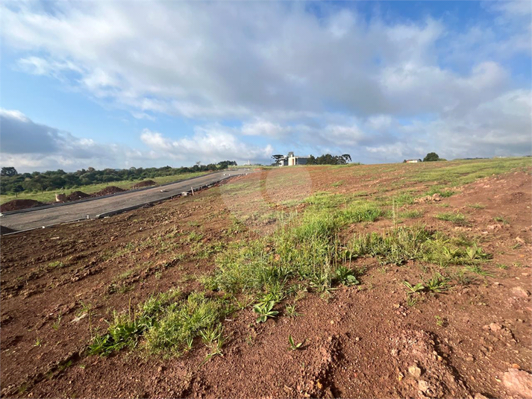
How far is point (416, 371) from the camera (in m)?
1.557
